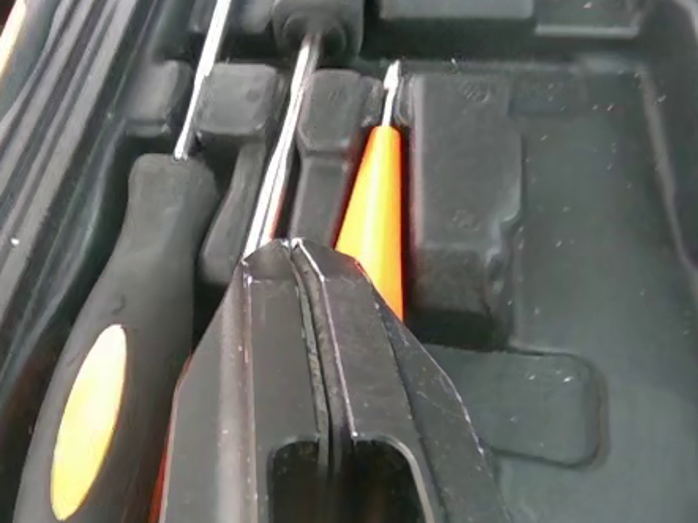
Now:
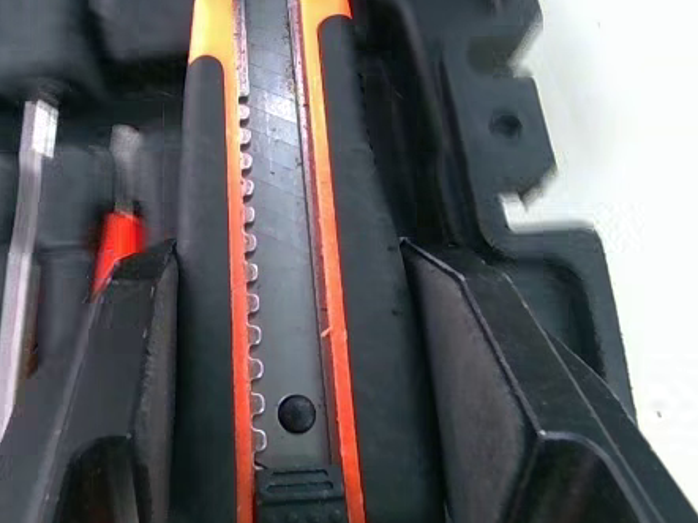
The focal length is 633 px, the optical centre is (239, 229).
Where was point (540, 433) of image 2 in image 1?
on the gripper
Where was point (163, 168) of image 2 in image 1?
[434, 100]
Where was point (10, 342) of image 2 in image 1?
[258, 222]
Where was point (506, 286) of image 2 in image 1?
on the gripper
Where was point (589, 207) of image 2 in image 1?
out of view
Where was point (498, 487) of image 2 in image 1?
on the gripper
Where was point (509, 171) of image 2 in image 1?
out of view
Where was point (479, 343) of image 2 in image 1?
on the gripper
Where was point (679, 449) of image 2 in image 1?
out of view
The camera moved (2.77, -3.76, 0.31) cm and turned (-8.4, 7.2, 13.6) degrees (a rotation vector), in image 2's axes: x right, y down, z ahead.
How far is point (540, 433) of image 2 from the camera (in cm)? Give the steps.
Same point in image 1: it moves with the camera, so can't triangulate
Estimated depth ≈ 5.6 cm
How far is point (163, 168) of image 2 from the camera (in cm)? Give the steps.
Same point in image 1: (434, 100)
Lens distortion: small
Without the rotation = (434, 100) rotated by (8.4, -7.2, -13.6) degrees = (310, -29)
Shift in y = -29 - 168 = -197 px
Pixels from centre = -29 - 229 = -258 px
Depth = (focal length · move down - pixels from centre · move ahead) / shift = (633 · (-3.76) - (-258) · 0.31) / (-197) = (-2380.08 - (-79.98)) / (-197) = -2300.1 / (-197) = 11.7 cm
